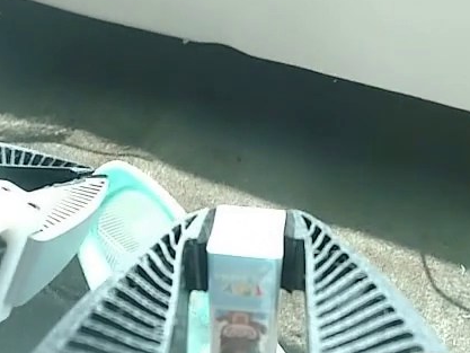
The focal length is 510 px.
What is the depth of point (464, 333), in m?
0.37
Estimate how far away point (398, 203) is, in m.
0.44
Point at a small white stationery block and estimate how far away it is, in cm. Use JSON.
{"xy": [245, 291], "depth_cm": 12.0}
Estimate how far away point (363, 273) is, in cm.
10.5
